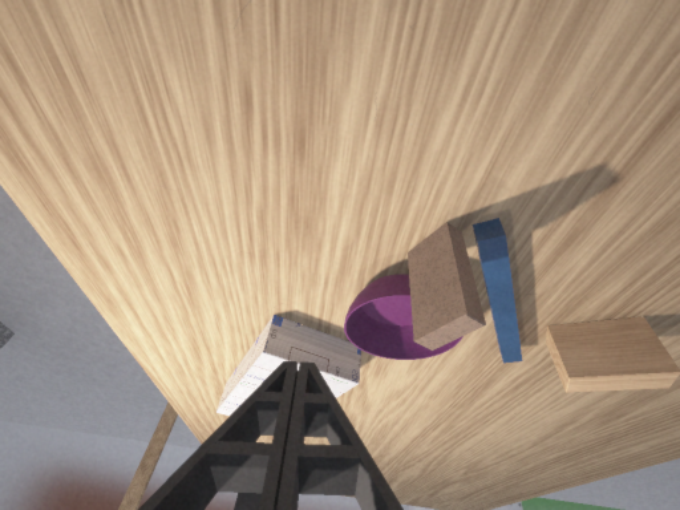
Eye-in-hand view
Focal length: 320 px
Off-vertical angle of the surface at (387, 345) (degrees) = 16
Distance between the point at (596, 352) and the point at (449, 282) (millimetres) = 189
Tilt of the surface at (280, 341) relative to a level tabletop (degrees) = 90
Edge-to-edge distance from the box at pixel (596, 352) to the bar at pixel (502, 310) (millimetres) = 26
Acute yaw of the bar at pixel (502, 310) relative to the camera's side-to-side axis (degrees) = 65
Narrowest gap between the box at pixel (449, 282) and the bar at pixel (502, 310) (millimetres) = 8
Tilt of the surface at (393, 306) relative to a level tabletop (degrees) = 0
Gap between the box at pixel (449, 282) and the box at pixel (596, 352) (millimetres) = 155
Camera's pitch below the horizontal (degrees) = 45
